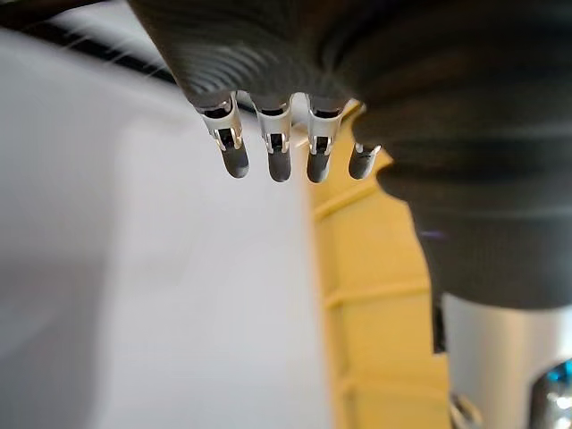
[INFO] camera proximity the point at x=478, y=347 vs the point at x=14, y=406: point at x=478, y=347
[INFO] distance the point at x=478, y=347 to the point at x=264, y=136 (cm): 14.1
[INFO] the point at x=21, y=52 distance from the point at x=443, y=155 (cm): 36.2
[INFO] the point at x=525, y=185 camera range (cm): 4.0
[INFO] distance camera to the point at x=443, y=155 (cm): 4.9
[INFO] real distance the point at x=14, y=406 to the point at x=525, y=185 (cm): 32.4
